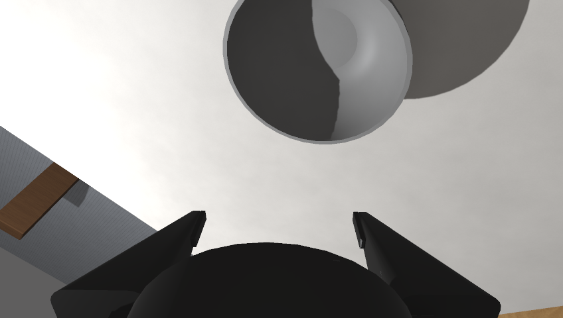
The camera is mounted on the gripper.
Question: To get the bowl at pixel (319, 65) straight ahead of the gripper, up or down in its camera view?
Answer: From the wrist cam's viewpoint, getting the tool on the bowl means going up.

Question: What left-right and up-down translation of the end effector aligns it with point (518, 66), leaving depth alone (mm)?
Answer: For the TCP to aim directly at point (518, 66), the required in-plane correction is 156 mm to the right and 36 mm up.

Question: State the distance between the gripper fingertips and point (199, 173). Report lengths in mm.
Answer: Distance from the claw tips to point (199, 173) is estimated at 282 mm.

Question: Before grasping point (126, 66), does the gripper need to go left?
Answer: yes

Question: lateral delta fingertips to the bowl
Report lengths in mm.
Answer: The sideways correction needed to align the end effector with the bowl is 26 mm to the right.

